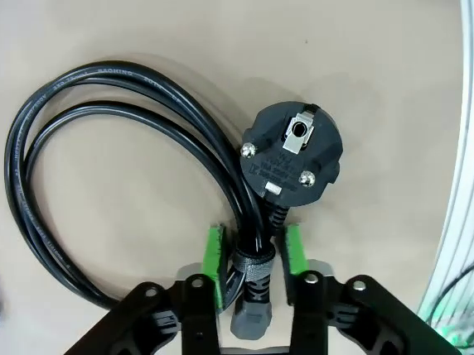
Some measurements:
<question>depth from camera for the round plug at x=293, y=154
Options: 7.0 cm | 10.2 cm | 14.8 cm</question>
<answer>10.2 cm</answer>
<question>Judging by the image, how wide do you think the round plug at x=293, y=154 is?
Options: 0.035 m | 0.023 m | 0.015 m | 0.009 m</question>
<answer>0.035 m</answer>
